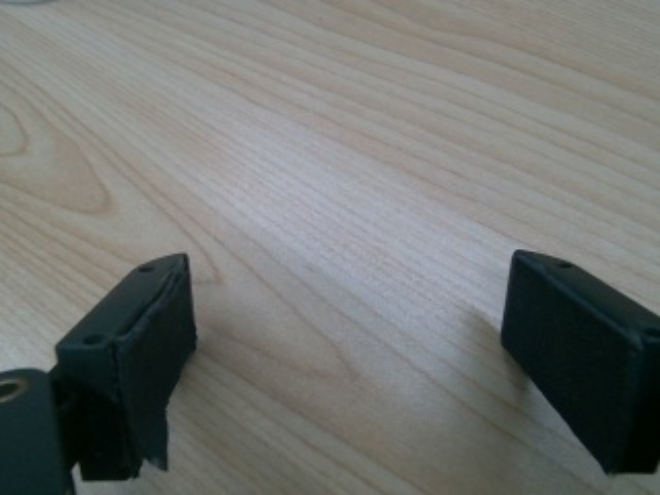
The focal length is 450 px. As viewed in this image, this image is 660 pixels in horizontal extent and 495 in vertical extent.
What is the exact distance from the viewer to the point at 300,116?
0.462 feet

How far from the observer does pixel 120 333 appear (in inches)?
2.44

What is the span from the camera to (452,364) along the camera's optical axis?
0.105 metres

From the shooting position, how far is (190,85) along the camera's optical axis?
14.6 cm

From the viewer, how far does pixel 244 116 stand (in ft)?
0.459

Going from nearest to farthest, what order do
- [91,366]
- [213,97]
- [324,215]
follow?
[91,366] → [324,215] → [213,97]

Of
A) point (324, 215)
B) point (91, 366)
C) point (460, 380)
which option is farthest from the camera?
point (324, 215)

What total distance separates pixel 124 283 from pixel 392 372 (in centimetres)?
6.1

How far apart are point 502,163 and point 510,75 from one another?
40 mm

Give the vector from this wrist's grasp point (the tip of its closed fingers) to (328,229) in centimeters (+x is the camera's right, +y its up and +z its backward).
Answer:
(-0.5, 1.1, -0.8)

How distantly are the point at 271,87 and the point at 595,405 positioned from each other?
0.124m

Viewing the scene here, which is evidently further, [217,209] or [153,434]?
[217,209]

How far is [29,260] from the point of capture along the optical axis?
0.370 feet

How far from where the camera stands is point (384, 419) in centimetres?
9.8

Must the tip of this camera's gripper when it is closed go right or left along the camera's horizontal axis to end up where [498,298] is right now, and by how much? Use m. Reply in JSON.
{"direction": "right", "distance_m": 0.038}

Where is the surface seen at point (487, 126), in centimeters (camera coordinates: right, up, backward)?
(4.9, 3.8, -14.1)

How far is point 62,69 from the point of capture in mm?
148

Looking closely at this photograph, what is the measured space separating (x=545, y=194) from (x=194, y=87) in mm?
113

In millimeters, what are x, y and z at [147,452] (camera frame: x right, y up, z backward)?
(-28, -31, -66)

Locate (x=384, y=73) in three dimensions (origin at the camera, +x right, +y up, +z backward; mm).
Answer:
(18, 59, -152)

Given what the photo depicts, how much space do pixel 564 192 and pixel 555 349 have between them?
68 mm

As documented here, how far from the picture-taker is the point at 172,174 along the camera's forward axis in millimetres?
128

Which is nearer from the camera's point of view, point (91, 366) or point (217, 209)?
point (91, 366)

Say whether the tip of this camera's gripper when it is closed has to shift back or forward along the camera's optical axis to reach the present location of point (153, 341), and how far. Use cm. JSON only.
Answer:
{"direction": "back", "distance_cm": 4.4}

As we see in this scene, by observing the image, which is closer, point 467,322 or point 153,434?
point 153,434

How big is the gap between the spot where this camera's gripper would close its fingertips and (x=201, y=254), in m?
0.039

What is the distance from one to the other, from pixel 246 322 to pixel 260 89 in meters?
0.080
